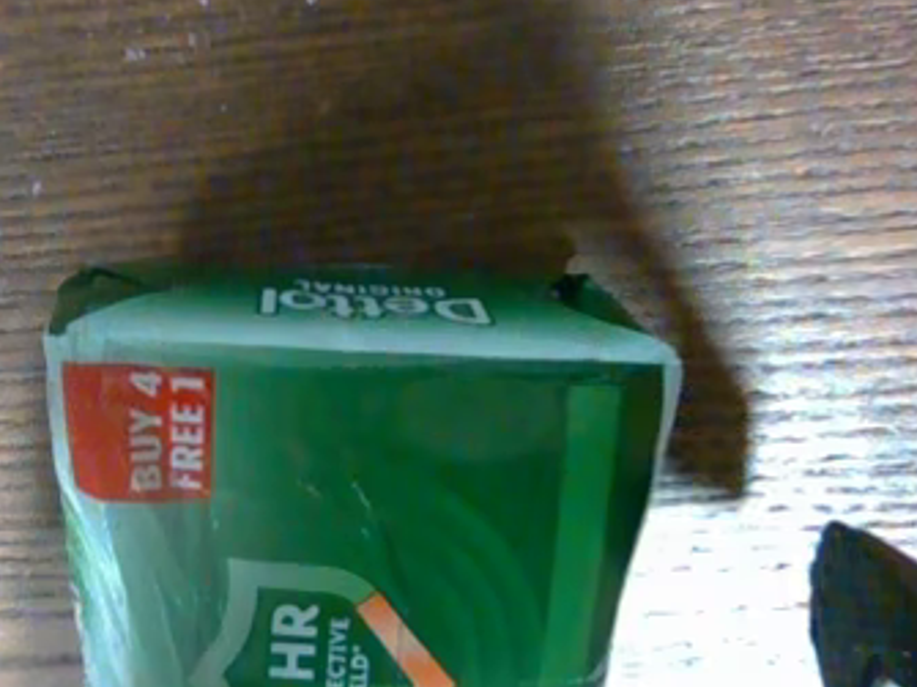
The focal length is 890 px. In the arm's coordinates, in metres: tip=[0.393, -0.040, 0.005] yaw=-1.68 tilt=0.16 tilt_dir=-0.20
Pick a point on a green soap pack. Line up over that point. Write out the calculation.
Green soap pack: at (357, 442)
Going straight down, the gripper lands at: (331, 591)
Error right in the picture: about 0.001 m
Error up in the picture: about 0.025 m
Picture right, in the arm's axes = (cos(yaw), sin(yaw)) = (cos(-1.68), sin(-1.68)) = (-0.109, -0.994)
Picture up, in the arm's axes = (-sin(yaw), cos(yaw)) = (0.994, -0.109)
Move = error right * picture right + error up * picture up = 0.001 * (-0.109, -0.994) + 0.025 * (0.994, -0.109) = (0.025, -0.004) m
New position = tip + move = (0.393, -0.040) + (0.025, -0.004) = (0.418, -0.044) m
Length of the move = sqrt(0.025^2 + (-0.004)^2) = 0.025 m
Already lined up (within 0.02 m)? 0.025 >= 0.02, so no
